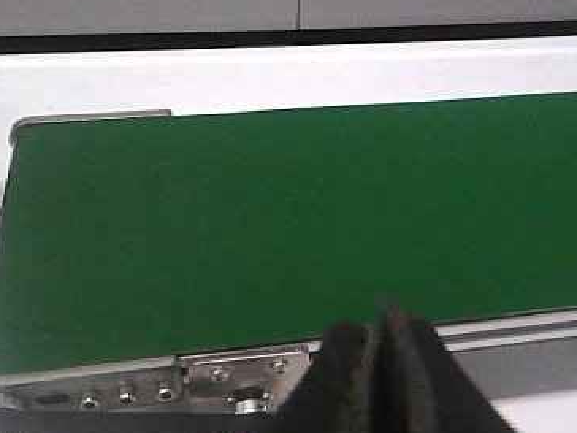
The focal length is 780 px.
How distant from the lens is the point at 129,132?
1.336 ft

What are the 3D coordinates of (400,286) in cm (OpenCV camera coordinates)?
(4.9, 3.1, 34.1)

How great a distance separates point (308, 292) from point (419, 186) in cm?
8.6

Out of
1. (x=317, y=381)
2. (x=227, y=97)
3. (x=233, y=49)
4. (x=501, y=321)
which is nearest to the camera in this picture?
(x=317, y=381)

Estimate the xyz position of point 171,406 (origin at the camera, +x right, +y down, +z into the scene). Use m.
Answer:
(-0.046, 0.076, 0.324)

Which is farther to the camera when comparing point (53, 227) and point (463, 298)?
point (53, 227)

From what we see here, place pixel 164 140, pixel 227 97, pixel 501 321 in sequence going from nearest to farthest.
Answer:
pixel 501 321 → pixel 164 140 → pixel 227 97

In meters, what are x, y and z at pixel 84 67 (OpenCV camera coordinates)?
(-0.139, -0.103, 0.555)

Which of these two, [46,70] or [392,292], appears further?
[46,70]

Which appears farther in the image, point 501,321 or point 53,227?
point 53,227

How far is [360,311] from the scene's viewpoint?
1.091 feet

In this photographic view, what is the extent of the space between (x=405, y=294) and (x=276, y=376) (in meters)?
0.07

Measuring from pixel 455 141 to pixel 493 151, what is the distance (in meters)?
0.02

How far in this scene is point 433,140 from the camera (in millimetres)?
406

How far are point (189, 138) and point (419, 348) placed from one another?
316mm

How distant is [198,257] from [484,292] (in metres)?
0.13

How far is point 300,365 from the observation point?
12.87 inches

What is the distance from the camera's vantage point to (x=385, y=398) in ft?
0.36

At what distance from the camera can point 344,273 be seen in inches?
13.62

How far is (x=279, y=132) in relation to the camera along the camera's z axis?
409 millimetres

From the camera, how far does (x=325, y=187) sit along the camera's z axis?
1.253 feet

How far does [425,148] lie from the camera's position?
401mm

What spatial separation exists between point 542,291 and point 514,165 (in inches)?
3.19
